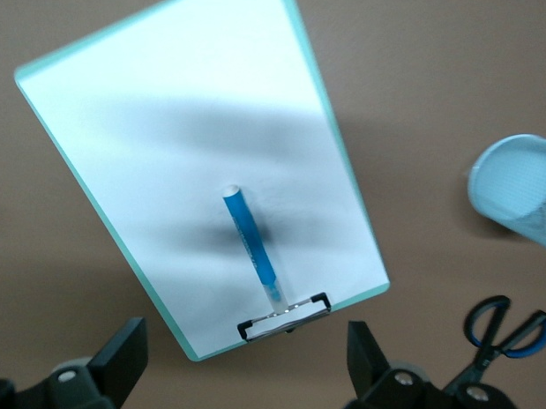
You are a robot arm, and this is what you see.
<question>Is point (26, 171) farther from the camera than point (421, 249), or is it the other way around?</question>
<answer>Point (421, 249) is further.</answer>
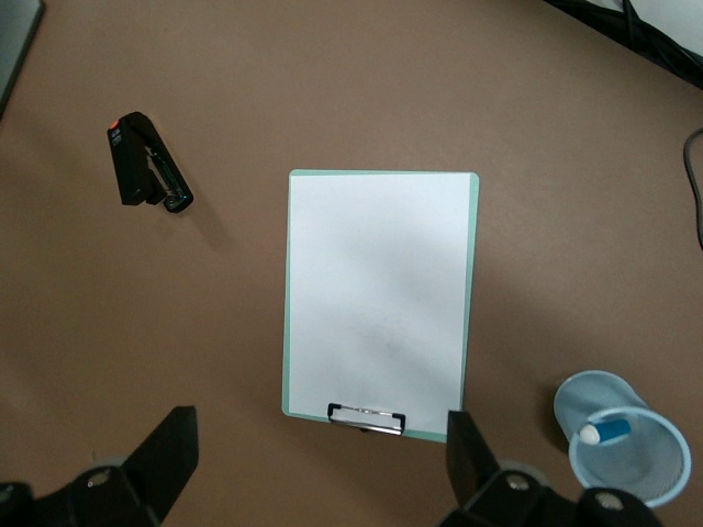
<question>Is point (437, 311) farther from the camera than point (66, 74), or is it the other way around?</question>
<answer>Point (66, 74) is further.</answer>
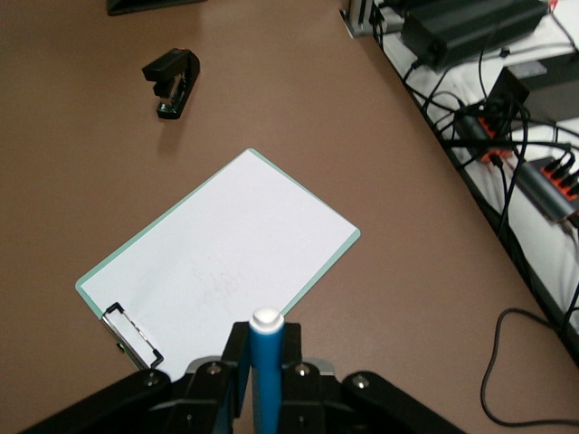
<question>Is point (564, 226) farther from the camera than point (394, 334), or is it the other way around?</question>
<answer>Point (564, 226) is further.</answer>
